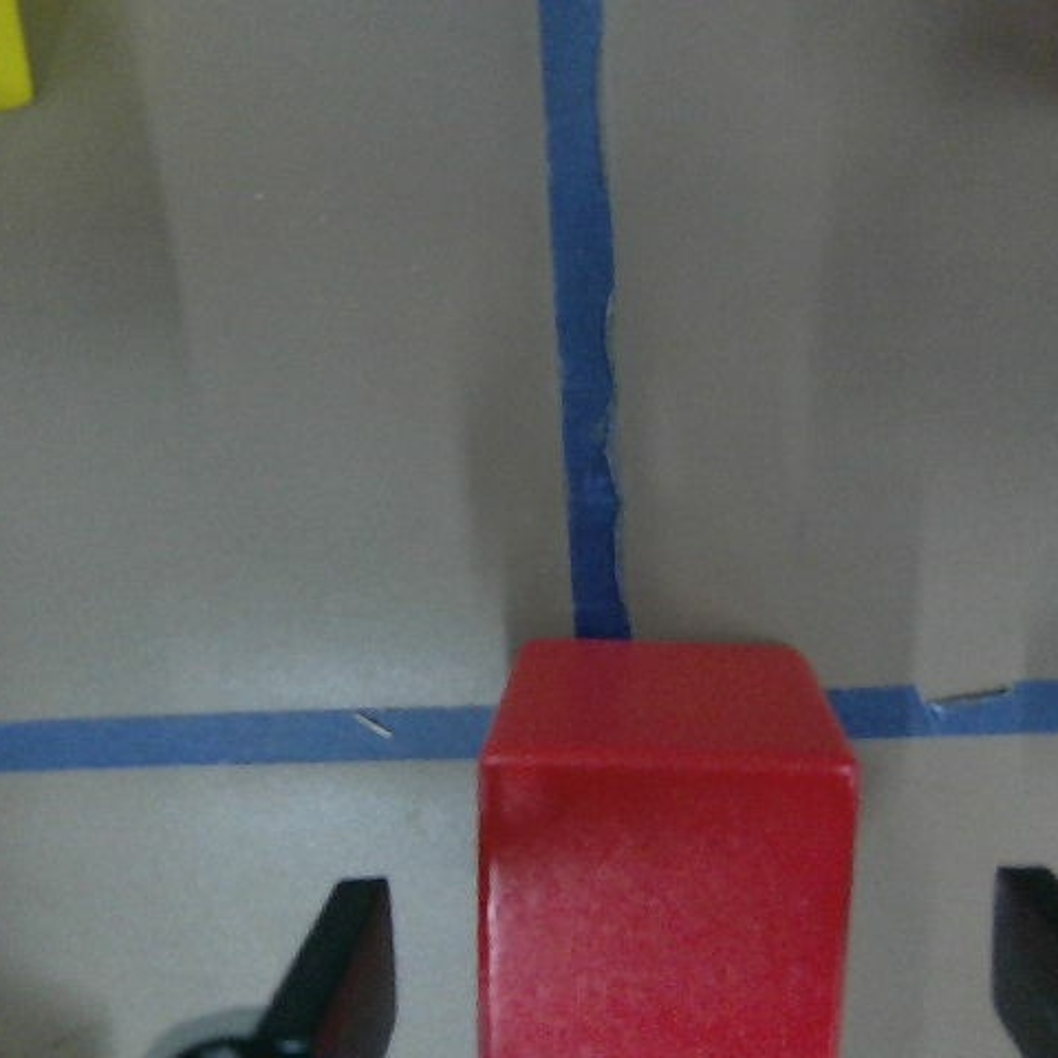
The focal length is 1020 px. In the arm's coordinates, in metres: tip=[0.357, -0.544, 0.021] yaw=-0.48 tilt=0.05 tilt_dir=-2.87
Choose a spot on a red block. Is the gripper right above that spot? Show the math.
Red block: at (666, 783)
Spot straight below the gripper: (686, 900)
Gap right in the picture ≈ -0.003 m
Gap up in the picture ≈ 0.030 m
Picture right, in the arm's axes = (cos(yaw), sin(yaw)) = (cos(-0.48), sin(-0.48)) = (0.887, -0.462)
Picture up, in the arm's axes = (-sin(yaw), cos(yaw)) = (0.462, 0.887)
Move = gap right × picture right + gap up × picture up = -0.003 × (0.887, -0.462) + 0.030 × (0.462, 0.887) = (0.011, 0.028) m
Target = tip + move = (0.357, -0.544) + (0.011, 0.028) = (0.368, -0.516) m
Distance to move = √(0.011² + 0.028²) = 0.030 m
Lined up (within 0.02 m)? 0.030 ≥ 0.02, so no
